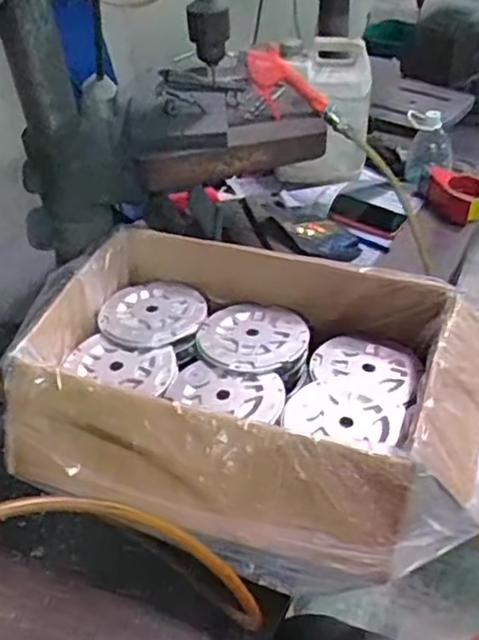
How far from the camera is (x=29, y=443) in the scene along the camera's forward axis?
2.349ft

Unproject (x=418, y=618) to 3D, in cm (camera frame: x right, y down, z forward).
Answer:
(36.4, 60.6, 130.9)

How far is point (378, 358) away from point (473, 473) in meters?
0.197

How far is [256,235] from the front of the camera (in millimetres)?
1102

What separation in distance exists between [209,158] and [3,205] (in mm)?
771

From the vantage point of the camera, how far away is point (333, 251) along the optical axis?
3.701ft

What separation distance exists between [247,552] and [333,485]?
11.5 cm

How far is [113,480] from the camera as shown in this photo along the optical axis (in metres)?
0.681

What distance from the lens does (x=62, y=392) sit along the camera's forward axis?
0.696m

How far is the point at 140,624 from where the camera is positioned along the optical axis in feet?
2.343

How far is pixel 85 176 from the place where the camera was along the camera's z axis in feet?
3.043

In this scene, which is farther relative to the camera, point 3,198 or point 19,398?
point 3,198

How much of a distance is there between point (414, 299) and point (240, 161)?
0.283 meters

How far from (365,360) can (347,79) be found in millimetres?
617

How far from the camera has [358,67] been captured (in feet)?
3.824

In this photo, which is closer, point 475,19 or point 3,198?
point 3,198

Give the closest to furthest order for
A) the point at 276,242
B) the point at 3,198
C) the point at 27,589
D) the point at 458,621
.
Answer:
the point at 27,589 < the point at 276,242 < the point at 458,621 < the point at 3,198

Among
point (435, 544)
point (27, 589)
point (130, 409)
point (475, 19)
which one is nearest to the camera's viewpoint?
point (435, 544)

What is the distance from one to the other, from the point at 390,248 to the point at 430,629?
2.517ft

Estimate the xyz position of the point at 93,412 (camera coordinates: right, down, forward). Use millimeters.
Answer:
(-153, 97, 686)

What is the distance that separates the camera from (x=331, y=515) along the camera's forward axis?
1.975ft

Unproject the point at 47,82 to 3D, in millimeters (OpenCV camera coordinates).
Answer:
(-244, -301, 850)

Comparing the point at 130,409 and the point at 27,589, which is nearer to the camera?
the point at 130,409
